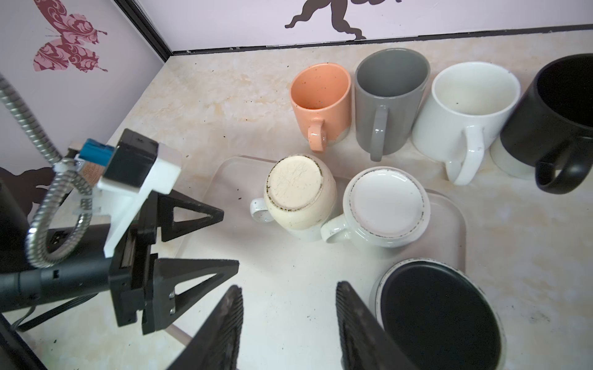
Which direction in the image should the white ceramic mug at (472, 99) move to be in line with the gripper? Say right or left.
Left
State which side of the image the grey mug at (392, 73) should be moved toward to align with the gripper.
Left
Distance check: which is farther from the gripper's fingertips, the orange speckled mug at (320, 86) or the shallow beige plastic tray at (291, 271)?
The orange speckled mug
